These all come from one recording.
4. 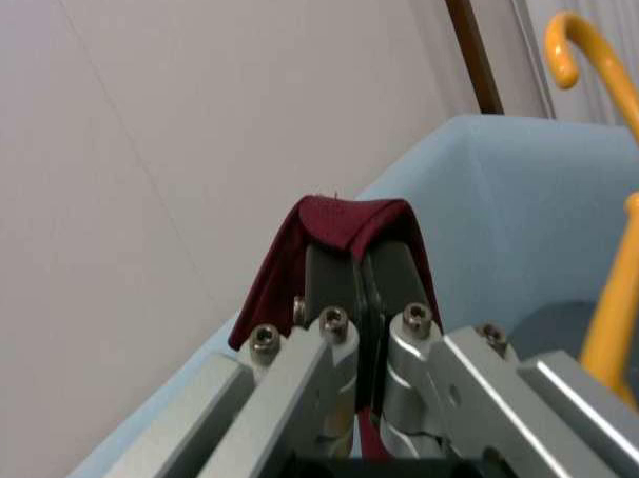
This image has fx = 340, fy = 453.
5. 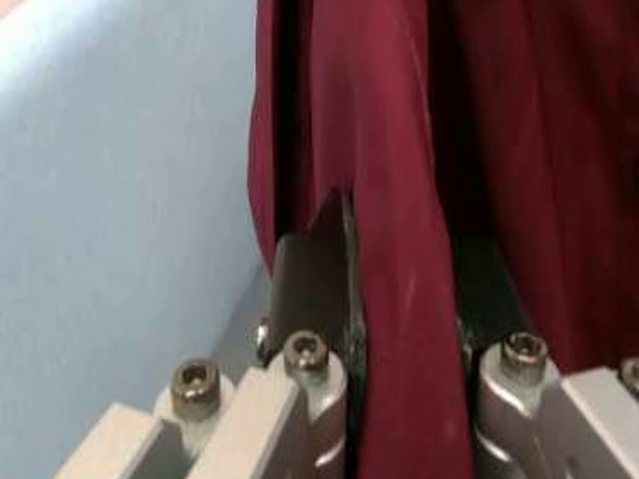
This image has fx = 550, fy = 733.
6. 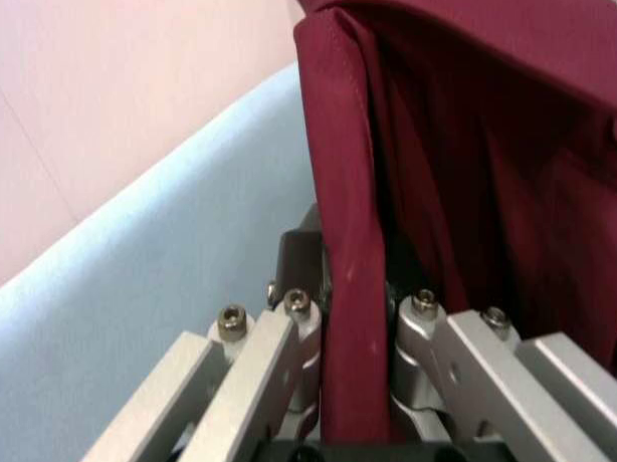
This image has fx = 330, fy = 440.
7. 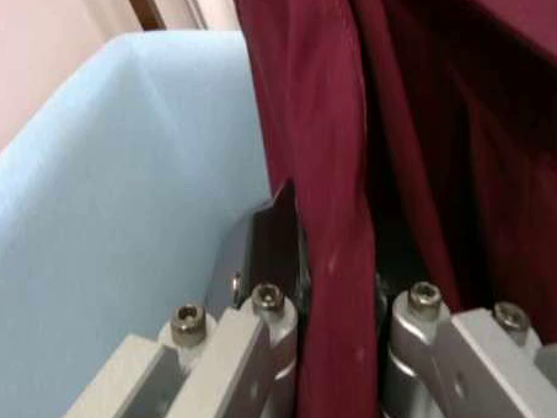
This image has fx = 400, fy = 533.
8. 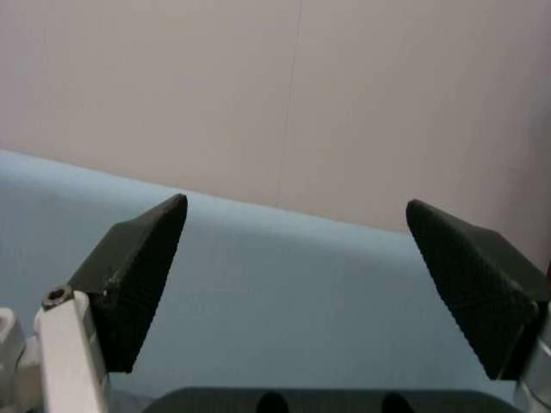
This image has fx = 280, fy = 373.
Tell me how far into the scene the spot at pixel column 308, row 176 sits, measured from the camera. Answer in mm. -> Around 728 mm
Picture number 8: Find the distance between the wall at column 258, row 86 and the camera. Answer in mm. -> Around 690 mm
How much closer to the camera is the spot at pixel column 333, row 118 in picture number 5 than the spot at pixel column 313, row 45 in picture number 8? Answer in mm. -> 544 mm
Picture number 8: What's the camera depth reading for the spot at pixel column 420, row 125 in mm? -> Around 712 mm
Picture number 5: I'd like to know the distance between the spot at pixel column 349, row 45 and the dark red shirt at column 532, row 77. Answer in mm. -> Around 58 mm
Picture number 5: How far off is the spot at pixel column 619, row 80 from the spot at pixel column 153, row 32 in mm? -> Around 600 mm
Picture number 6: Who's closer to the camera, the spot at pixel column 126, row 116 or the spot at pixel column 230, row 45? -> The spot at pixel column 126, row 116
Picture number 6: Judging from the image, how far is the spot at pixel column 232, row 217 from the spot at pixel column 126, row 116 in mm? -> Around 226 mm
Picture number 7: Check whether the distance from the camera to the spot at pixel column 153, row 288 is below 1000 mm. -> Yes
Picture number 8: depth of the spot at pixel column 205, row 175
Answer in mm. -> Around 707 mm
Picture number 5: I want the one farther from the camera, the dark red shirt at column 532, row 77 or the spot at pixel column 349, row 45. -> The dark red shirt at column 532, row 77
